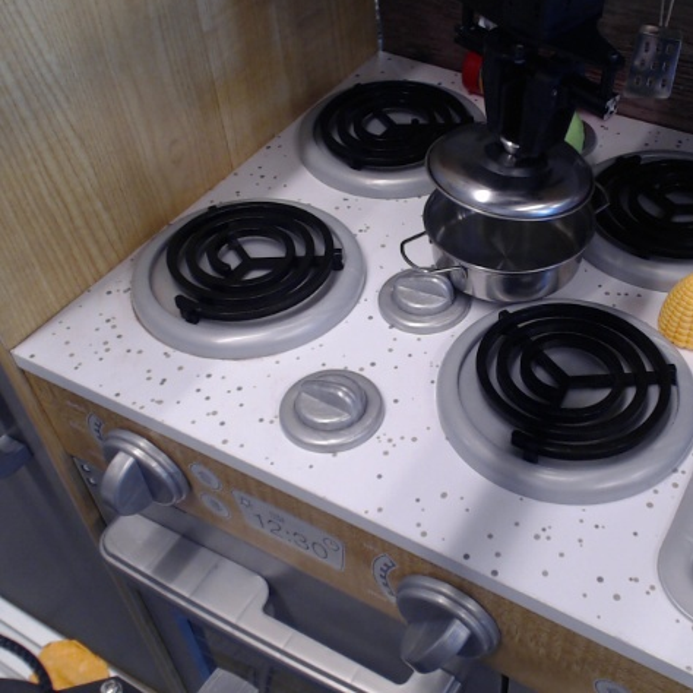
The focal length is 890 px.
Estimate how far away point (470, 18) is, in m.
0.457
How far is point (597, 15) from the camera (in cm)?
43.5
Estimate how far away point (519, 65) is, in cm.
44.4
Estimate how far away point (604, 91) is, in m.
0.417
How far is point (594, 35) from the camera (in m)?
0.422
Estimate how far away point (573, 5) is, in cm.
41.8
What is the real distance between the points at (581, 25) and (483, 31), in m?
0.055
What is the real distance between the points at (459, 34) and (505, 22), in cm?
4.3
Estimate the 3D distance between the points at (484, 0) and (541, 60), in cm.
4.2
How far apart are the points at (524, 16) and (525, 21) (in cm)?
0.2
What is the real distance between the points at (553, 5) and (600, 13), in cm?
4.2
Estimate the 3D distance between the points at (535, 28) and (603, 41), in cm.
3.3
